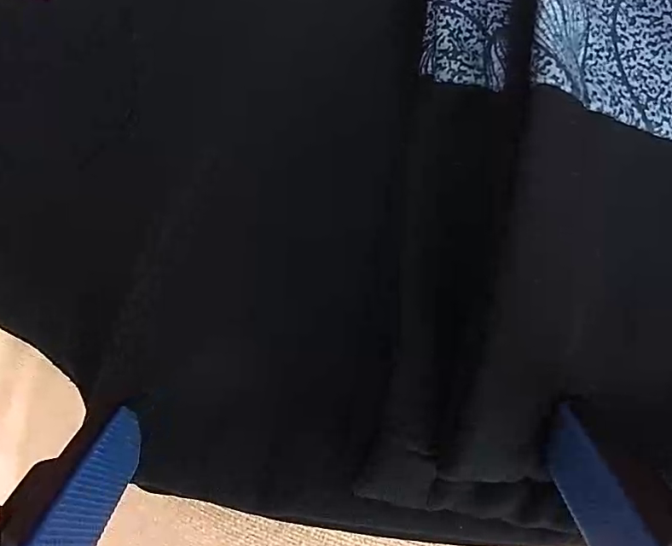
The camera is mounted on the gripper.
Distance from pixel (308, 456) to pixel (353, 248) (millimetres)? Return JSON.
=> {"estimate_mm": 51}
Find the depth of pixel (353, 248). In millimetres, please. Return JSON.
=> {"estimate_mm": 124}
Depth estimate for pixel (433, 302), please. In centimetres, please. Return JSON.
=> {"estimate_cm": 11.3}
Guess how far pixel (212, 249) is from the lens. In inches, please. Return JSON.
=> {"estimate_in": 5.1}
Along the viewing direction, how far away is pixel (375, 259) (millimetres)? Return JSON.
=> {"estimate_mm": 122}
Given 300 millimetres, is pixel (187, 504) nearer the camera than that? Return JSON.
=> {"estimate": true}
